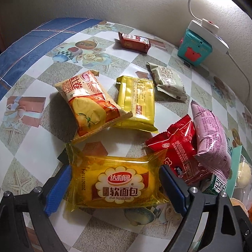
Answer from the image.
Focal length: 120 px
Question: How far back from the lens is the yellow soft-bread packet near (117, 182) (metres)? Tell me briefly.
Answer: Looks like 0.092 meters.

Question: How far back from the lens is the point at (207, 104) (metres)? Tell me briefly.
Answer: Looks like 0.212 meters.

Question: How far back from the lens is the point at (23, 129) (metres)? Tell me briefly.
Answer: Looks like 0.121 meters.

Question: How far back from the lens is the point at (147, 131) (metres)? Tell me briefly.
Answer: Looks like 0.147 meters.

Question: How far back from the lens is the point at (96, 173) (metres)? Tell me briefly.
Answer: Looks like 0.094 meters.

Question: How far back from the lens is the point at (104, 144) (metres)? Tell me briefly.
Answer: Looks like 0.139 meters.

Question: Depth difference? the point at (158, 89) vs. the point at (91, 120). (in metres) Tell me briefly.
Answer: About 0.060 meters.

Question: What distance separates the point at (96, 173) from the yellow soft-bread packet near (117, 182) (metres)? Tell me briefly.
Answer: roughly 0.020 meters

